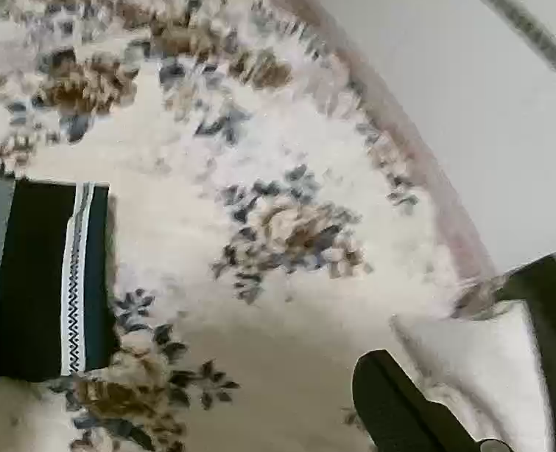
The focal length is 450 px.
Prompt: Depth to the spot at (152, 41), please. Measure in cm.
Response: The spot at (152, 41) sits 73.1 centimeters from the camera.

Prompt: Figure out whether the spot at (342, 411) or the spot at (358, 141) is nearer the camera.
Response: Checking the spot at (358, 141) against the spot at (342, 411), the one with less depth is the spot at (342, 411).

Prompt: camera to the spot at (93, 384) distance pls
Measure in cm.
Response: The depth of the spot at (93, 384) is 40.6 centimeters.

